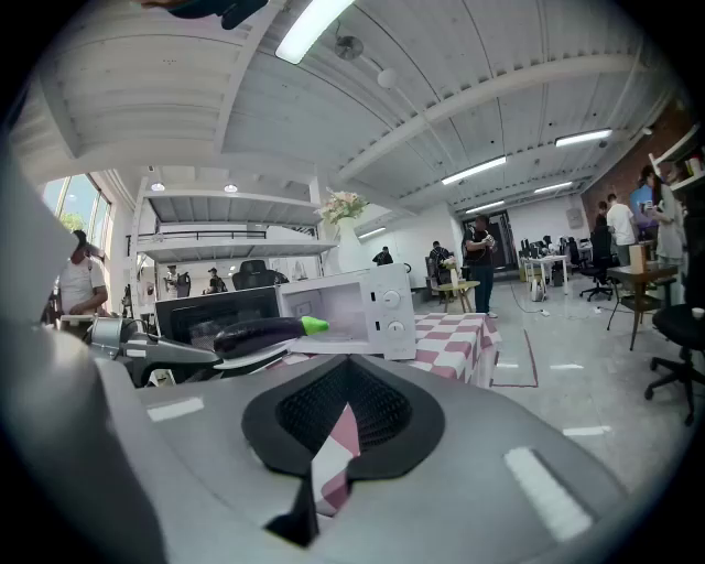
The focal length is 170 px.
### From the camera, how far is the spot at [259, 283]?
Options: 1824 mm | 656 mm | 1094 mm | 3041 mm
1824 mm

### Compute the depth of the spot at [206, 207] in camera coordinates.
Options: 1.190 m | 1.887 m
1.190 m

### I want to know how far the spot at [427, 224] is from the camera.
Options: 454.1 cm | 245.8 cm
454.1 cm

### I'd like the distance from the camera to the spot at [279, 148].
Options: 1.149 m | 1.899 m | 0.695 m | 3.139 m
1.899 m

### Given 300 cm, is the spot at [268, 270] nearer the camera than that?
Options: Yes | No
Yes

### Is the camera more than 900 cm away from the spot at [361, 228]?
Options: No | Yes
No

